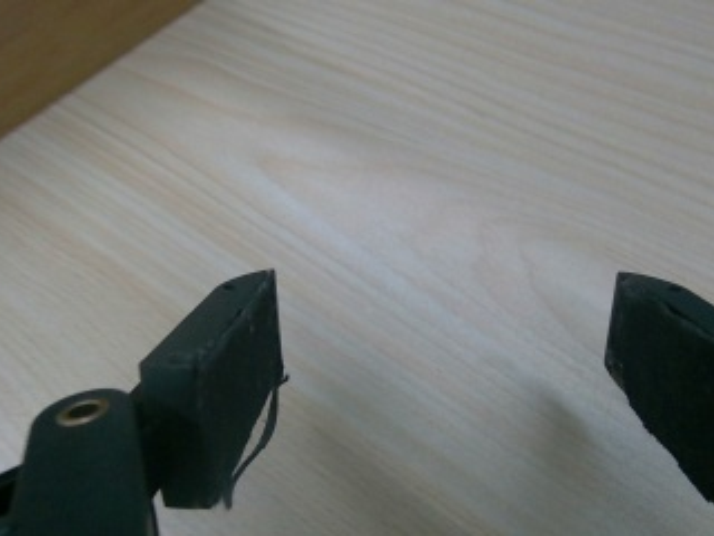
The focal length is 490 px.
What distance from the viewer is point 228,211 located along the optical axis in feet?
0.503

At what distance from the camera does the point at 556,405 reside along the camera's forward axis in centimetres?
11.2

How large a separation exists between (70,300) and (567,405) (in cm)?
13.5

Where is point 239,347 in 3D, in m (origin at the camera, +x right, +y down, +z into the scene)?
(-0.018, 0.012, 0.077)

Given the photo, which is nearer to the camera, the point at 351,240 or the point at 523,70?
the point at 351,240

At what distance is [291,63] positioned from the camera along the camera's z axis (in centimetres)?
19.0

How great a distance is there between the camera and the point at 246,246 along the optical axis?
0.146m

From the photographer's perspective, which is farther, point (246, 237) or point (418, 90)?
point (418, 90)

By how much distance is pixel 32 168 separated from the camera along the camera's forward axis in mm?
170

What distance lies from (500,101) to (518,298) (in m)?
0.080

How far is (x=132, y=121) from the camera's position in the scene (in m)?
0.179

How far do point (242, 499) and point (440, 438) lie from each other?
4.6 cm

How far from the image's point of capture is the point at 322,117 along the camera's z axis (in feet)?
0.566

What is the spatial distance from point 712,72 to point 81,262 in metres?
0.225

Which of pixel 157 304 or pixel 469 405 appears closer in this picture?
pixel 469 405

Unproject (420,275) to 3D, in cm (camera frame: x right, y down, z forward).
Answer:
(1.8, 0.2, 13.5)

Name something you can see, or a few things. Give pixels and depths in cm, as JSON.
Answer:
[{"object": "box", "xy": [18, 68], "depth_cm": 17.4}]

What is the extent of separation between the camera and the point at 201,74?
191mm
